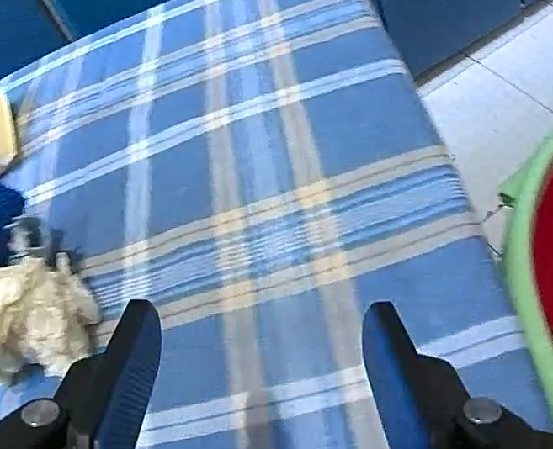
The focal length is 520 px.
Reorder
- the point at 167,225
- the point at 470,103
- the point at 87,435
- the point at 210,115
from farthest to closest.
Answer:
the point at 470,103, the point at 210,115, the point at 167,225, the point at 87,435

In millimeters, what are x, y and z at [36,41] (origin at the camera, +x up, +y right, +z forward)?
(236, -315, 595)

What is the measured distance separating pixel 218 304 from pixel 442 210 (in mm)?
96

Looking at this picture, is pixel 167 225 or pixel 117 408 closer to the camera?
pixel 117 408

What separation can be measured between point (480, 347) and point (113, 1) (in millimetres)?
625

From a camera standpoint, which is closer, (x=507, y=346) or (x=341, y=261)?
(x=507, y=346)

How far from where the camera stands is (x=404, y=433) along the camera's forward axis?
8.5 cm

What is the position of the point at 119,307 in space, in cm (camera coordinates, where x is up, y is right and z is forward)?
(-3.8, -6.9, 22.0)

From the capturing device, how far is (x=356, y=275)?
194 mm

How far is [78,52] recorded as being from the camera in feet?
1.252

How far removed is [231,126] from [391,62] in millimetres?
91

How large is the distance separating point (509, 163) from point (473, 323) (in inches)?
30.30

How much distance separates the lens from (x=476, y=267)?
0.586 ft

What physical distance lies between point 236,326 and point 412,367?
112 millimetres

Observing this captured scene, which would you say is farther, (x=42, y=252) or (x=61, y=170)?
(x=61, y=170)

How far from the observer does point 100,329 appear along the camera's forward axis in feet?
0.710

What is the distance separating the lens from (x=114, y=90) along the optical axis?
32.4 centimetres

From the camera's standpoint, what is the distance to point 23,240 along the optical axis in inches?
8.56

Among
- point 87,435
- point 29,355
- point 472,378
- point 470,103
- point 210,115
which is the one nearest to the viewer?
point 87,435

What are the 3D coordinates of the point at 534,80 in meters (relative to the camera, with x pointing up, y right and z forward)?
(0.283, 0.525, 0.927)

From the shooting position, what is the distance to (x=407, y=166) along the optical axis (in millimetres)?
215

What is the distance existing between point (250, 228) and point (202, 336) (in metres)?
0.052

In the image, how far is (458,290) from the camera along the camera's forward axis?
0.579 feet
